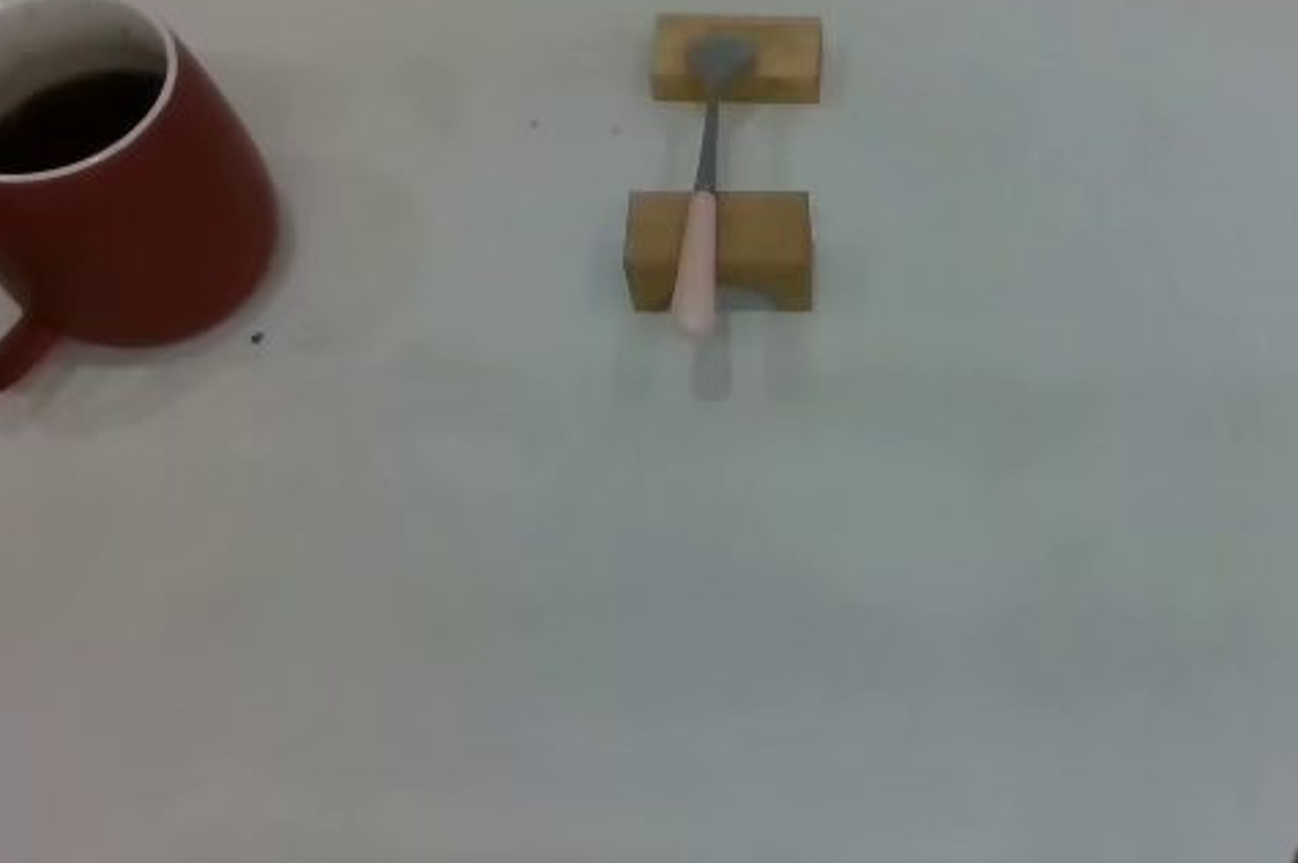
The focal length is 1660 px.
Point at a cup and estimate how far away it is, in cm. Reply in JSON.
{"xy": [113, 203], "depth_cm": 49.0}
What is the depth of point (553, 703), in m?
0.499
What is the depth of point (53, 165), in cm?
53.3
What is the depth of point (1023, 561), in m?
0.525
